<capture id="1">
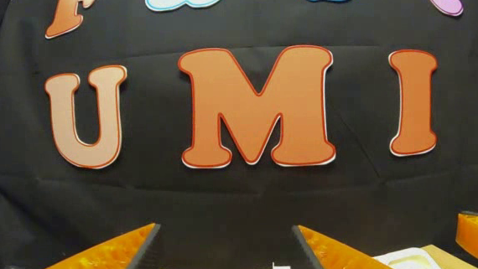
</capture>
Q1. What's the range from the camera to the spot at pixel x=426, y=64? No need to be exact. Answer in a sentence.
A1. Seen from the camera, the spot at pixel x=426, y=64 lies at a depth of 44 centimeters.

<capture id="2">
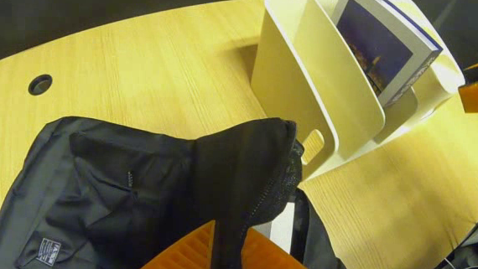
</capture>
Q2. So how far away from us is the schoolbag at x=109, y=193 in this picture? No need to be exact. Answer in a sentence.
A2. From the viewpoint of this photo, the schoolbag at x=109, y=193 is 30 centimeters away.

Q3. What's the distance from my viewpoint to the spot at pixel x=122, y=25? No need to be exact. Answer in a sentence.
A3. In this image, the depth of the spot at pixel x=122, y=25 is roughly 47 centimeters.

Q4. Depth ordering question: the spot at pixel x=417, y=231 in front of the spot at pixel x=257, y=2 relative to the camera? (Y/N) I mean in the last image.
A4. Y

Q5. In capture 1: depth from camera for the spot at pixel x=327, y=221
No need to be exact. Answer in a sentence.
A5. The spot at pixel x=327, y=221 is at a depth of 49 centimeters.

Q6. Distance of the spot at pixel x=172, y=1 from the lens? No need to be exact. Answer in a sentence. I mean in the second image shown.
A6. Judging by eye, the spot at pixel x=172, y=1 is 48 centimeters from the camera.

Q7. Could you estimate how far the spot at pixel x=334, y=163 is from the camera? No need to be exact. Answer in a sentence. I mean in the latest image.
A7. The spot at pixel x=334, y=163 lies at roughly 41 centimeters from the camera.

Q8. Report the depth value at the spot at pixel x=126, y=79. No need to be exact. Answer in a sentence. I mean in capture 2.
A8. The distance between the lens and the spot at pixel x=126, y=79 is 43 centimeters.

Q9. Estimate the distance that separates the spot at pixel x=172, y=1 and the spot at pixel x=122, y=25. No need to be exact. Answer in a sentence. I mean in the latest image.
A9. The 3D distance between the spot at pixel x=172, y=1 and the spot at pixel x=122, y=25 comes to 12 centimeters.

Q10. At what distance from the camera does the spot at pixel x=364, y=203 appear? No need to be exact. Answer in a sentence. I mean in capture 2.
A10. The camera is separated from the spot at pixel x=364, y=203 by 39 centimeters.

